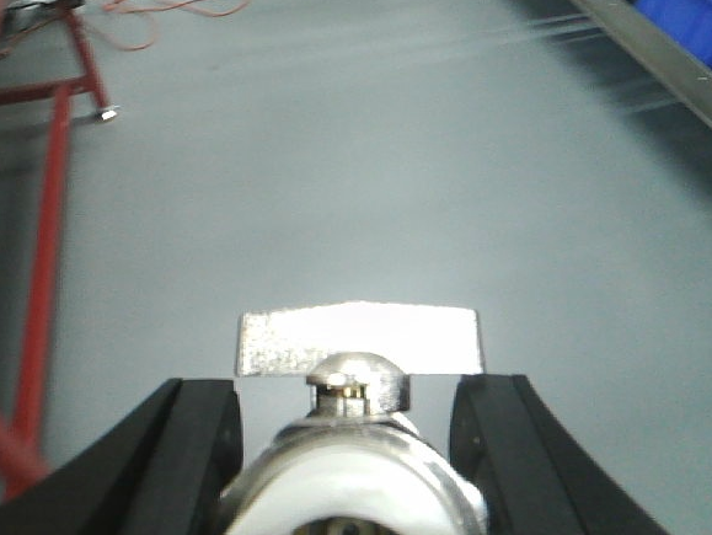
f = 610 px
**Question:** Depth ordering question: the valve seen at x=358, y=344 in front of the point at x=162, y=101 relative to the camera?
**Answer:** yes

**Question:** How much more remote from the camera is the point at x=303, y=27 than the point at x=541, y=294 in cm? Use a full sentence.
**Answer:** Compared with the point at x=541, y=294, the point at x=303, y=27 is farther from the lens by 77 centimeters.

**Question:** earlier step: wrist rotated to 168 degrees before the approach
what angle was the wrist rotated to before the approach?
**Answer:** 168 degrees

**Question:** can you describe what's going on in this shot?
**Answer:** two dark gripper fingers are on either side of a shiny metal fitting with a flat handle on top, seen close up at the bottom. behind it is a plain grey floor with a red metal frame and an orange cable on the left. something blue sits past a metal edge in the top right corner.

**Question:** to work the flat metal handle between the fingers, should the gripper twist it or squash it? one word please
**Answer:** twist

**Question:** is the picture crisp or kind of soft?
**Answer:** it's a bit soft and grainy, with bright glare on the shiny metal.

